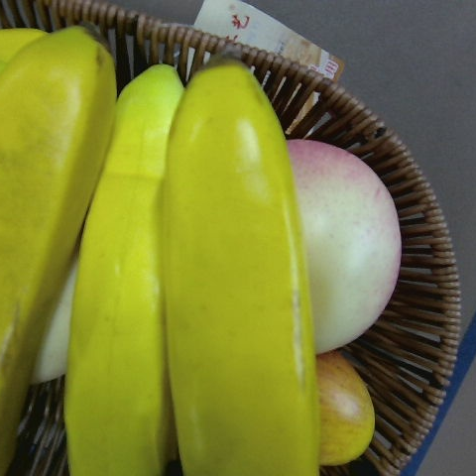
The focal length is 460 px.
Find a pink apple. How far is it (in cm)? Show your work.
Position in the image: (346, 203)
Endpoints: (338, 148), (363, 331)
Size in pixels = sqrt((363 - 338)**2 + (331 - 148)**2) = 185 px
Real size ~ 6.6 cm
Distance from the camera = focal length * real size / size in pixels = 460 * 6.6 / 185 = 16.4 cm
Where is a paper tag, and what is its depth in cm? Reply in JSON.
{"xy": [236, 20], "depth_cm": 20.9}
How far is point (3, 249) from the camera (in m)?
0.128
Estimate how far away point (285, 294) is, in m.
0.114
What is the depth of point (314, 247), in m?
0.149
